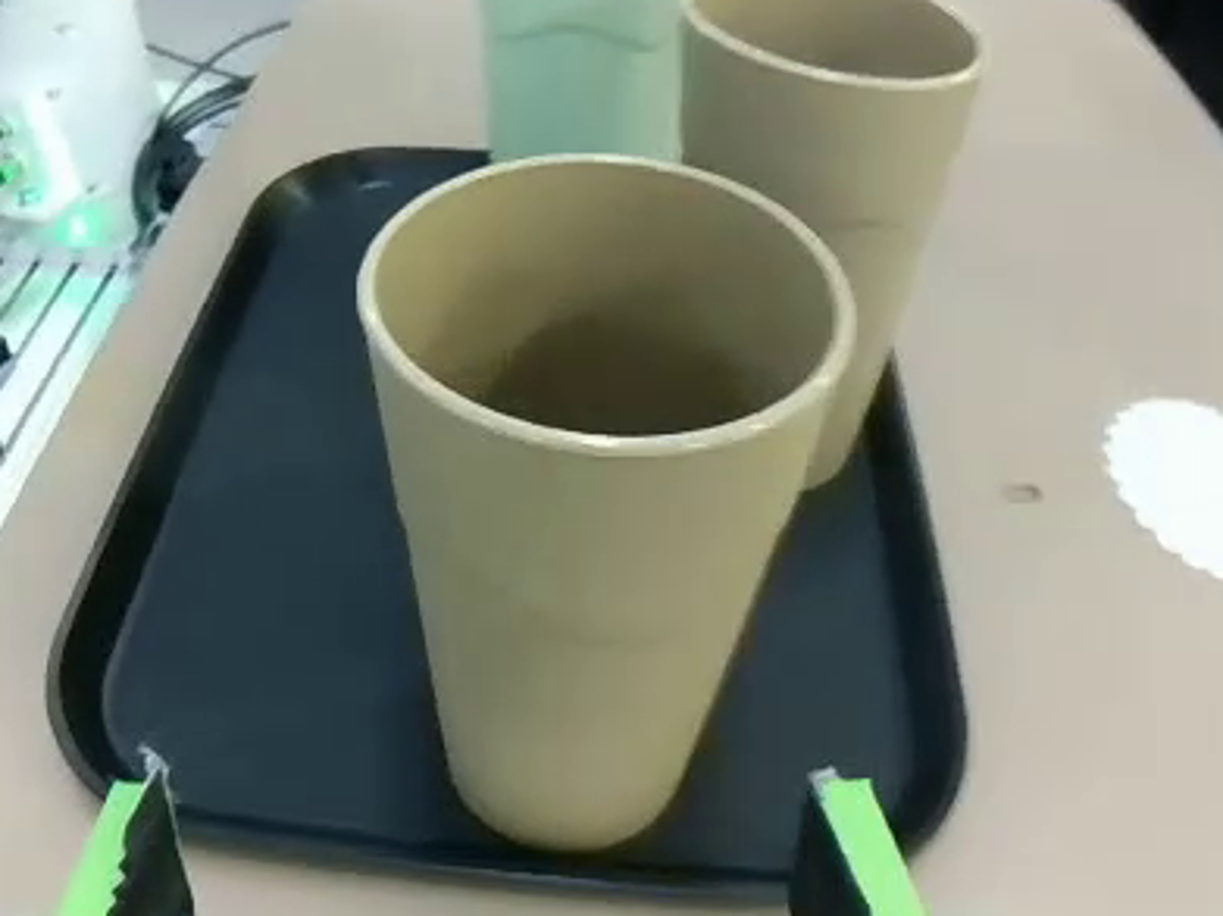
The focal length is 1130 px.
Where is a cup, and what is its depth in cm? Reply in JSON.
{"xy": [614, 342], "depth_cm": 24.9}
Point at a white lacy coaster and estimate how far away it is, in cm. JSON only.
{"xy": [1218, 498], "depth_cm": 36.8}
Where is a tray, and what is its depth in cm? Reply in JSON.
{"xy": [239, 642], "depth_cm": 33.4}
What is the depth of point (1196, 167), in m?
0.54
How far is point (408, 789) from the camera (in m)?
0.30
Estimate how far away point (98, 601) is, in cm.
33.3
